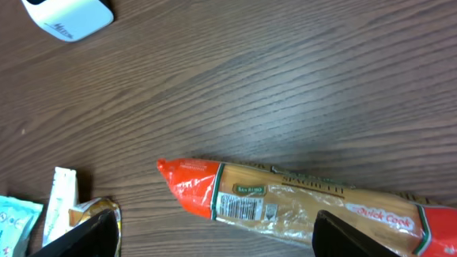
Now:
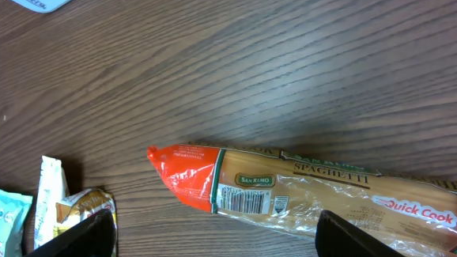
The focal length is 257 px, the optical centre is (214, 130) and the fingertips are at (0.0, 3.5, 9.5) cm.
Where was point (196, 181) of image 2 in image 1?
[198, 190]
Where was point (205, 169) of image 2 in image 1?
[207, 179]
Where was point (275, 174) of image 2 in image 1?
[267, 184]
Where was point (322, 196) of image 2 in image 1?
[306, 204]
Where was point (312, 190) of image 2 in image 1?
[298, 199]
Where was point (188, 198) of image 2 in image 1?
[191, 205]
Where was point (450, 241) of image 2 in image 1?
[410, 243]
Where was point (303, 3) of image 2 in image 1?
[292, 44]
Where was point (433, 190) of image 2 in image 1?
[396, 200]
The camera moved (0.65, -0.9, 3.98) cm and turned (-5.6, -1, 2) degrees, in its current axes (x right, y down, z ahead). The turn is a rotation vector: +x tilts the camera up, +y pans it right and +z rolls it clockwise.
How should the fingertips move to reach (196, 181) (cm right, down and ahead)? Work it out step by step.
In image 1: (198, 190)
Lens distortion: small
With the camera's turn undone = (198, 190) rotated by (5.6, 1, -2) degrees = (204, 164)
Shift in y = 164 - 181 = -17 px
Pixels from centre = 164 - 130 = 34 px
Depth = (focal length × move down - pixels from centre × move ahead) / shift = (257 × (-0.9) - 34 × 3.98) / (-17) = (-231.3 - 135.32) / (-17) = -366.62 / (-17) = 21.6 cm
Right of the camera = (x - centre x) × depth / focal length = (196 - 214) × 21.6 / 257 = -1.5 cm
Down from the camera = (y - centre y) × depth / focal length = (181 - 130) × 21.6 / 257 = 4.3 cm
Offset = (right, down, depth) - fingertips = (-1.5, 4.3, 21.6) - (0.0, 3.5, 9.5) = (-1.5, 0.8, 12.1) cm
Between the fingers? no
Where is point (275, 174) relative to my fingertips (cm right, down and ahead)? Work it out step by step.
In image 1: (267, 184)
Lens distortion: small, but the shift is too small to rely on once the turn is undone
Depth ≈ 20.4 cm
Right of the camera = (x - centre x) × depth / focal length = (275 - 214) × 20.4 / 257 = 4.8 cm
Down from the camera = (y - centre y) × depth / focal length = (174 - 130) × 20.4 / 257 = 3.5 cm
Offset = (right, down, depth) - fingertips = (4.8, 3.5, 20.4) - (0.0, 3.5, 9.5) = (4.8, 0.0, 10.9) cm
Between the fingers? no
